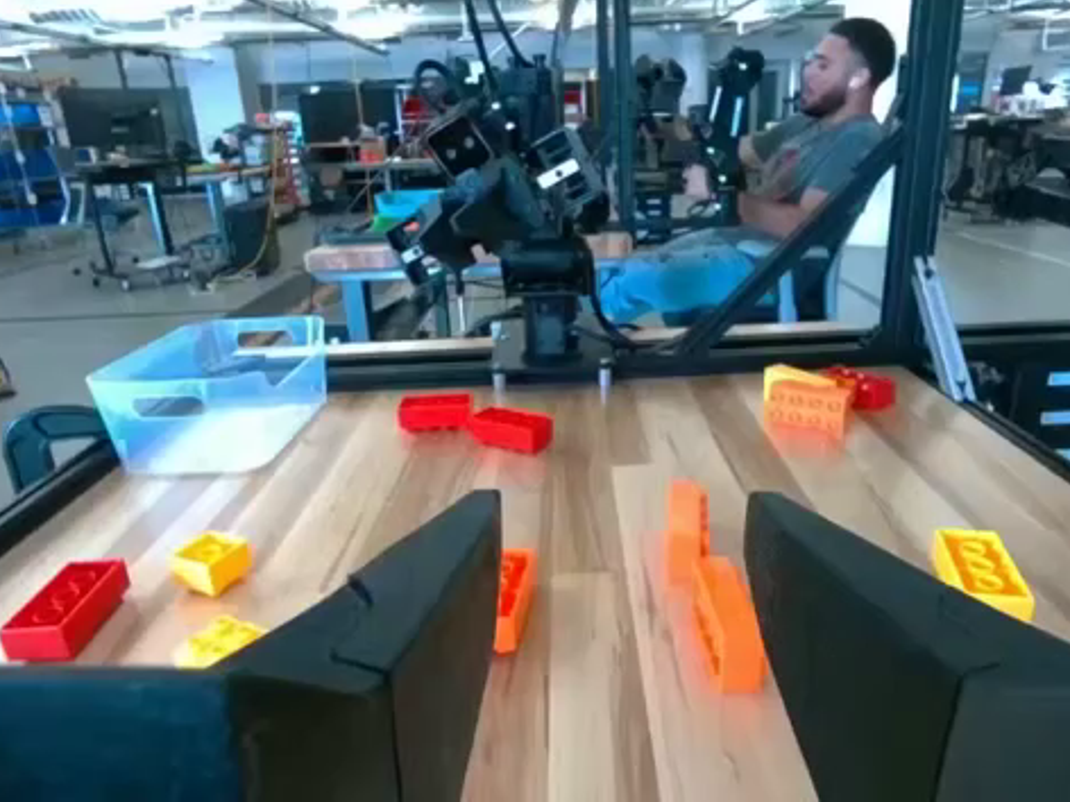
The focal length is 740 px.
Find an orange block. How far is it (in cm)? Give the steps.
Position in the image: (728, 628)
Edges: (712, 558), (742, 691)
Span in the image = √((742 - 712)² + (691 - 558)²) = 136 px
Real span ≈ 6.7 cm
Distance = focal length · real span / span in the image = 740 · 6.7 / 136 = 36.5 cm
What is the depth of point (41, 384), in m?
3.454
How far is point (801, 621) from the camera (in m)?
0.089
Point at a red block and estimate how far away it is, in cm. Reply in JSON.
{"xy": [48, 633], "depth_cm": 37.0}
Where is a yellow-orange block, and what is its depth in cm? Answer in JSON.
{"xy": [975, 565], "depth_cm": 38.7}
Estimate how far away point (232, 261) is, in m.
4.410
